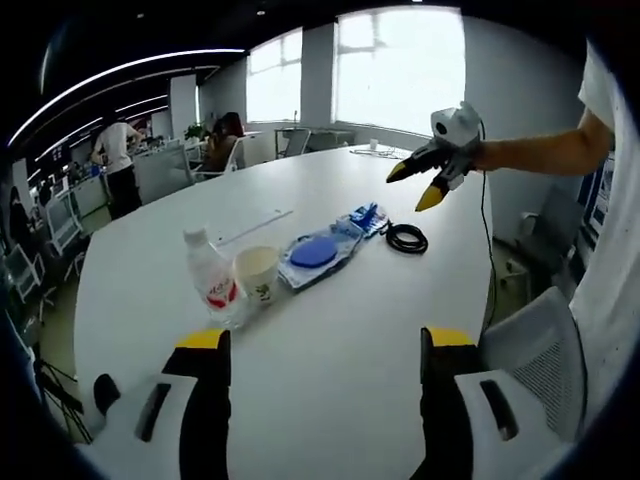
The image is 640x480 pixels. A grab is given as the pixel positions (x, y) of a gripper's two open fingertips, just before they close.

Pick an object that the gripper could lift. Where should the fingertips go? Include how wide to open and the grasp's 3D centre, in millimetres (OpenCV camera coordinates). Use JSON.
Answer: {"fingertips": [[182, 270], [226, 233]], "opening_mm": 81, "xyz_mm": [-144, 15, 225]}

